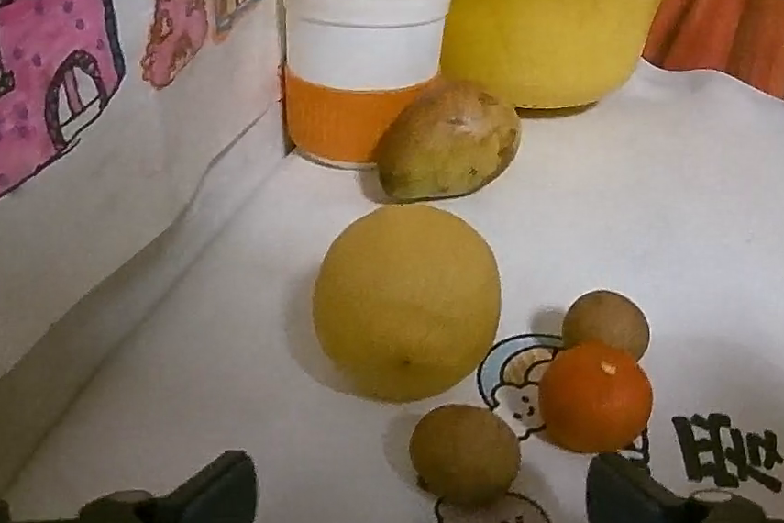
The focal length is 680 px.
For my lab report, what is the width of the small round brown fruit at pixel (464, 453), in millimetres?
About 29mm, judging by the image.
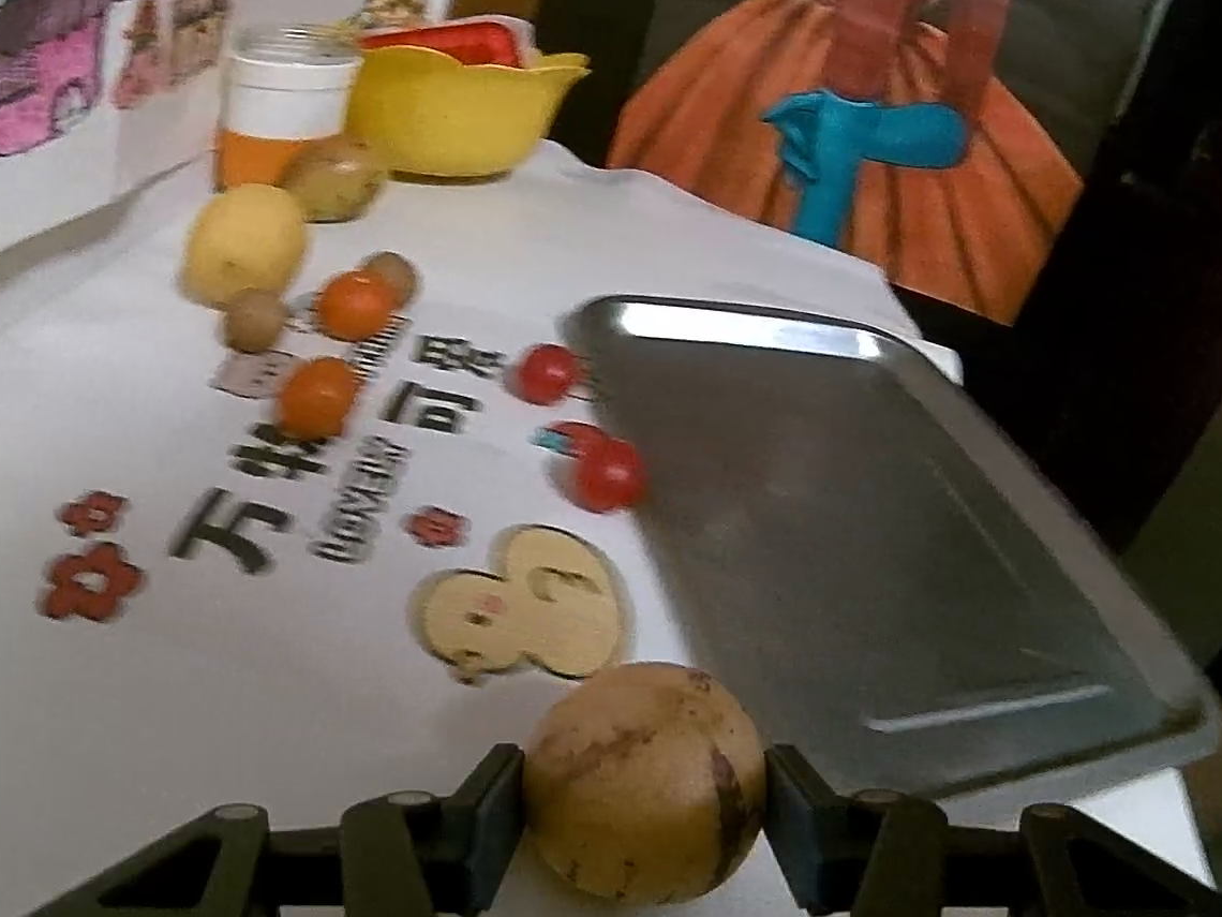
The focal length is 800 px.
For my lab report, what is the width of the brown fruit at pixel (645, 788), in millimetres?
About 42mm, judging by the image.
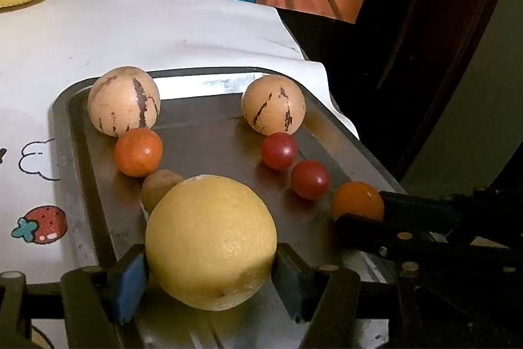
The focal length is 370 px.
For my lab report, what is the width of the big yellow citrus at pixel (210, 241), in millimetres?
About 50mm, judging by the image.
